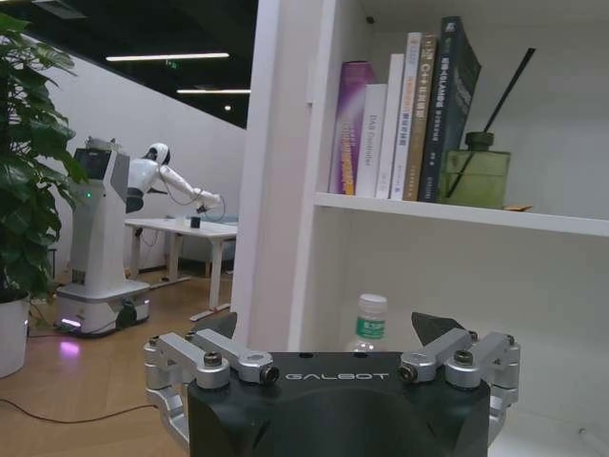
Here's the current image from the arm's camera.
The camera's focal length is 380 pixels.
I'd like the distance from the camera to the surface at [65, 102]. 349.8 centimetres
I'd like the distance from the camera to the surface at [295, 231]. 82.0 centimetres
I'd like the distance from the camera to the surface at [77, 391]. 190.2 centimetres
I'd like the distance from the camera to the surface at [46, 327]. 264.3 centimetres
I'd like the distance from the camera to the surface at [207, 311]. 326.9 centimetres
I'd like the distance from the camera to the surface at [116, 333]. 266.9 centimetres
